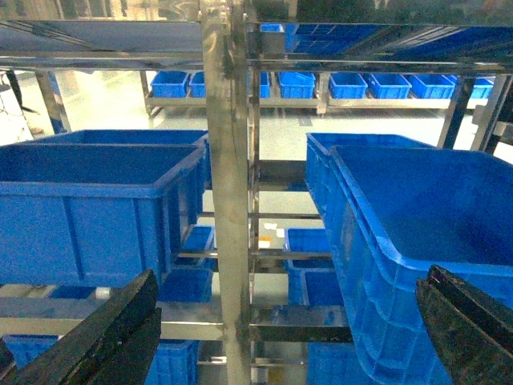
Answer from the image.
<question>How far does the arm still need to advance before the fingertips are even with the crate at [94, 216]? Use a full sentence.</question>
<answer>The along-axis distance from the fingertips to the crate at [94, 216] works out to 31.4 centimeters.</answer>
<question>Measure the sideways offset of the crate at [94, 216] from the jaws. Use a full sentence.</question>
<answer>Lining my fingers up with the crate at [94, 216] takes a sideways move of 24.9 centimeters left.</answer>
